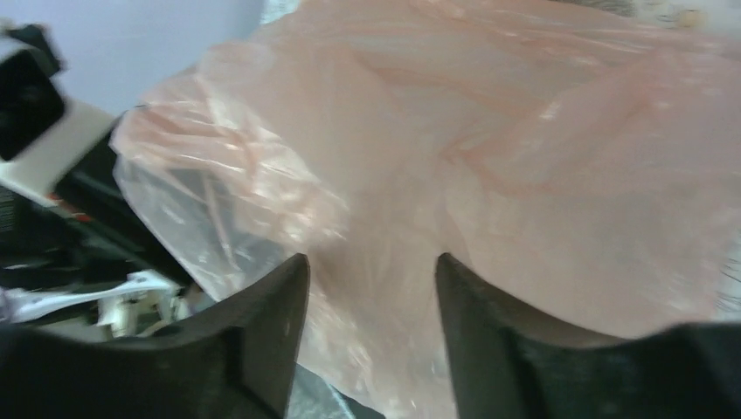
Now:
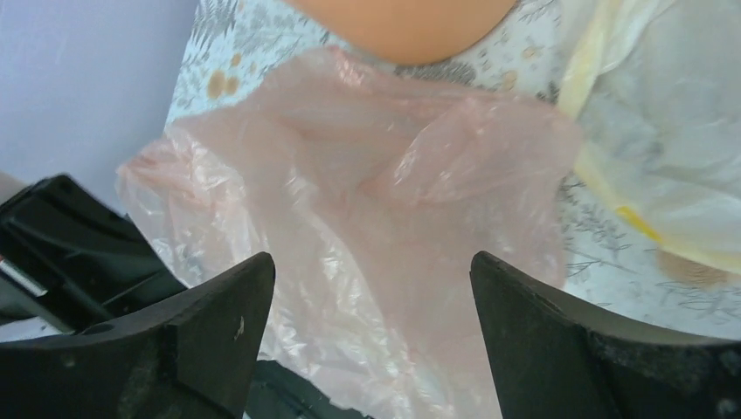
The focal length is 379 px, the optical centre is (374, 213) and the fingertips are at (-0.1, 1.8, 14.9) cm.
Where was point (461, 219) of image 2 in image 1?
[596, 220]
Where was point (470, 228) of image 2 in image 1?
[606, 233]
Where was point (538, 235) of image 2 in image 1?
[699, 251]
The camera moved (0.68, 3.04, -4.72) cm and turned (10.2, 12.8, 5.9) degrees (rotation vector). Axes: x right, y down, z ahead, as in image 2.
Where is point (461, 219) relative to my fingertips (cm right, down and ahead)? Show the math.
In image 1: (596, 220)
Lens distortion: small
Corrected for the turn = (596, 220) rotated by (-10.2, -12.8, -5.9) degrees = (499, 268)
Shift in y = 268 - 219 = 49 px
Pixels from centre = 268 - 213 = 55 px
Depth = (focal length * move down - pixels from centre * move ahead) / shift = (379 * 3.04 - 55 * (-4.72)) / 49 = (1152.16 - (-259.6)) / 49 = 1411.76 / 49 = 28.8 cm
Right of the camera = (x - centre x) * depth / focal length = (461 - 374) * 28.8 / 379 = 6.6 cm
Down from the camera = (y - centre y) * depth / focal length = (219 - 213) * 28.8 / 379 = 0.5 cm
Offset = (right, down, depth) - fingertips = (6.6, 0.5, 28.8) - (-0.1, 1.8, 14.9) = (6.7, -1.3, 13.9) cm
If I closed now, would that point be between the fingertips? no
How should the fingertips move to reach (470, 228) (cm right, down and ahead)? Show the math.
In image 1: (606, 233)
Lens distortion: small
Corrected for the turn = (606, 233) rotated by (-10.2, -12.8, -5.9) degrees = (509, 278)
Shift in y = 278 - 228 = 50 px
Pixels from centre = 278 - 213 = 65 px
Depth = (focal length * move down - pixels from centre * move ahead) / shift = (379 * 3.04 - 65 * (-4.72)) / 50 = (1152.16 - (-306.8)) / 50 = 1458.96 / 50 = 29.2 cm
Right of the camera = (x - centre x) * depth / focal length = (470 - 374) * 29.2 / 379 = 7.4 cm
Down from the camera = (y - centre y) * depth / focal length = (228 - 213) * 29.2 / 379 = 1.2 cm
Offset = (right, down, depth) - fingertips = (7.4, 1.2, 29.2) - (-0.1, 1.8, 14.9) = (7.5, -0.6, 14.3) cm
If I closed now, would that point be between the fingertips? no
